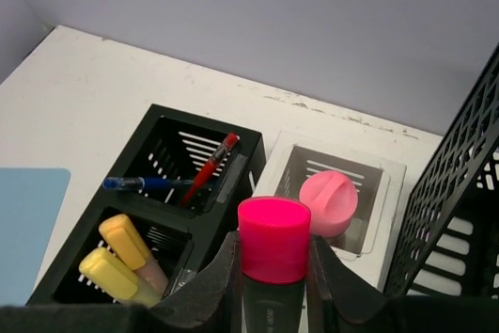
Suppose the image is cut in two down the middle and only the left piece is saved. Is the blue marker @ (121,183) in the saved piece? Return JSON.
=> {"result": "yes"}
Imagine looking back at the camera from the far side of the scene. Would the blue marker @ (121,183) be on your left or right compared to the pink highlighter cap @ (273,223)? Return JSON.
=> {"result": "right"}
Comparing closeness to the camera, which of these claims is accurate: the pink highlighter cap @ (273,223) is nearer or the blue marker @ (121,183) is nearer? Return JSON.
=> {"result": "the pink highlighter cap is nearer"}
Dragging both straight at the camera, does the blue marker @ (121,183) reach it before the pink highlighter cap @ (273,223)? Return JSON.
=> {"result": "no"}
